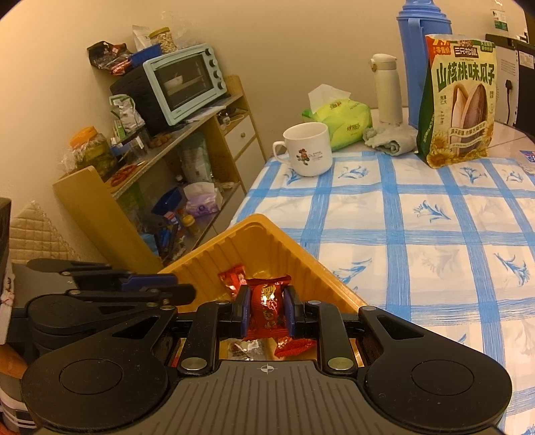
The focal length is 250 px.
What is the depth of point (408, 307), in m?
0.23
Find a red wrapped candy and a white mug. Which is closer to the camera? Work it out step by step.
Red wrapped candy: pixel (268, 308), depth ≈ 13.0 cm
White mug: pixel (306, 149), depth ≈ 41.6 cm
Compare the depths: 13.0 < 41.6
Answer: red wrapped candy
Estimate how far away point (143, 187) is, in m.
1.08
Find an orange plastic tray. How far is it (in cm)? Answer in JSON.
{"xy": [268, 235], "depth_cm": 28.4}
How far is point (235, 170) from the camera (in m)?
1.13
